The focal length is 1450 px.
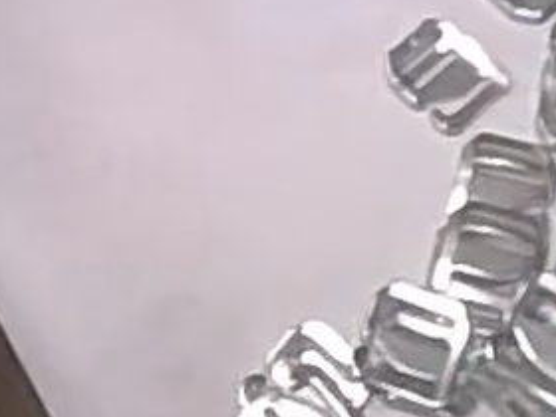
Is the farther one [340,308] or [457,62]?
[457,62]

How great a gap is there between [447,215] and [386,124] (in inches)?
1.46

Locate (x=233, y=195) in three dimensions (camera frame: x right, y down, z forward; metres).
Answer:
(-0.014, -0.004, 0.457)

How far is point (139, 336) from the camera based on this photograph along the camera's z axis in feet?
1.44

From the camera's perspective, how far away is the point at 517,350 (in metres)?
0.44

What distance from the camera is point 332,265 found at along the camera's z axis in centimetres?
44.6

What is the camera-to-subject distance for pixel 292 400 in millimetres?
433

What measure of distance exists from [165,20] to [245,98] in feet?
0.13

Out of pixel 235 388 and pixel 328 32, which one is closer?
pixel 235 388

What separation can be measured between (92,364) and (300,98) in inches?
4.38

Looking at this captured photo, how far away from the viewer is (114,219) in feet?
1.49

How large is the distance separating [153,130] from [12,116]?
0.05m

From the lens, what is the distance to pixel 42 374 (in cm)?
43.5

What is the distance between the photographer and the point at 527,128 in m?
0.48

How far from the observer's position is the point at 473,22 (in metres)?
0.49

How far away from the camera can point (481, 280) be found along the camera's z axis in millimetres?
448

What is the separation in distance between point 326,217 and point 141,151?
0.204ft

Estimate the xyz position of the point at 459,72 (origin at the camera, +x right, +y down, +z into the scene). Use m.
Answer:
(0.059, -0.045, 0.485)

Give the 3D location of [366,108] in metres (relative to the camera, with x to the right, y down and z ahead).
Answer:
(0.028, -0.032, 0.475)

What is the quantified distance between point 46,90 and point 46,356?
0.294ft
